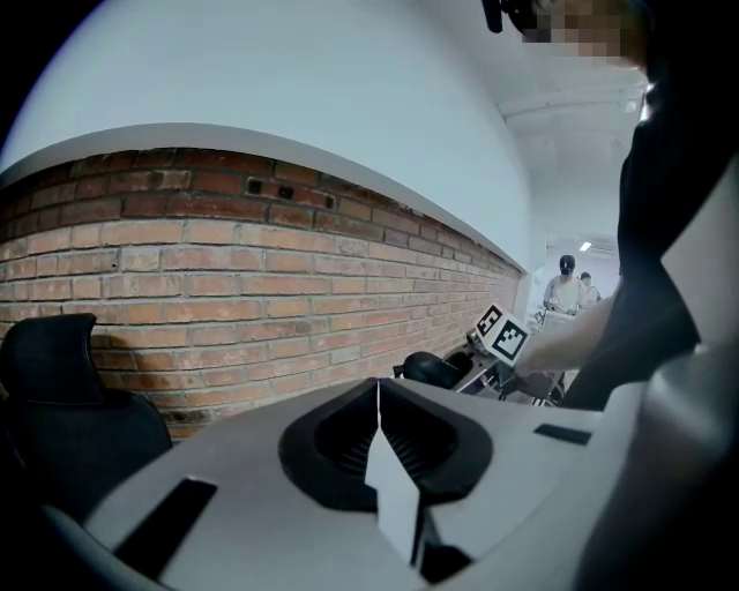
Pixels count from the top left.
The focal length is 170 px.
> Check whether the distance from the camera to point (447, 267) is below 600 millimeters.
no
> Which has the larger depth value, point (396, 351) or point (415, 177)?
point (396, 351)
> What's the distance to point (267, 184) from the camera position?
341 millimeters
> What depth does the camera see point (446, 395) at?
81 millimeters
> Report the depth value at point (229, 197).
299 millimeters
> Camera-to-point (463, 328) range?
1120 millimeters
